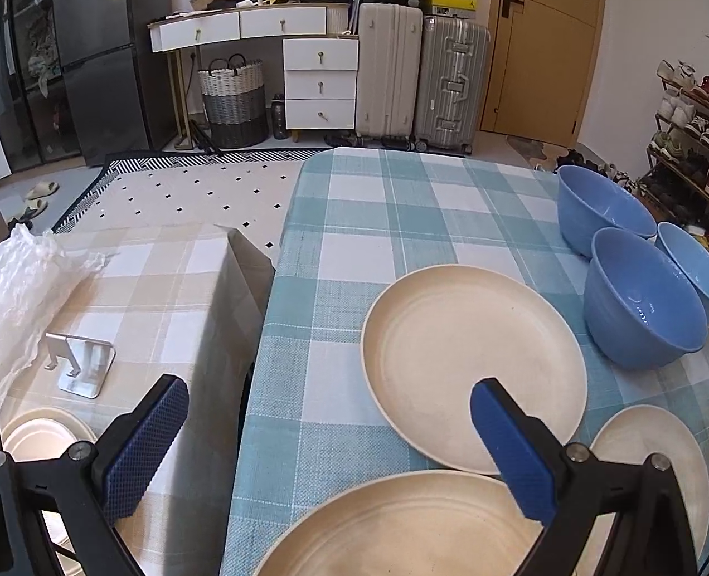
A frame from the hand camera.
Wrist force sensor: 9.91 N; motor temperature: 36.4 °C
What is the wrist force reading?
The wrist force reading is 9.91 N.
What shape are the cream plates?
The cream plates are round.
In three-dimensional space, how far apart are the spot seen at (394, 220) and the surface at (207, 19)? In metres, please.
It comes to 1.952 m.
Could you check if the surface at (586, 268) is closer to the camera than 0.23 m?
No
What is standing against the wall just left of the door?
It is a silver-grey suitcase.
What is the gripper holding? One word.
Nothing
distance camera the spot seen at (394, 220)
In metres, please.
It's 0.503 m away.
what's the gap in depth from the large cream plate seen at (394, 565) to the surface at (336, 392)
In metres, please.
0.115 m, approximately.
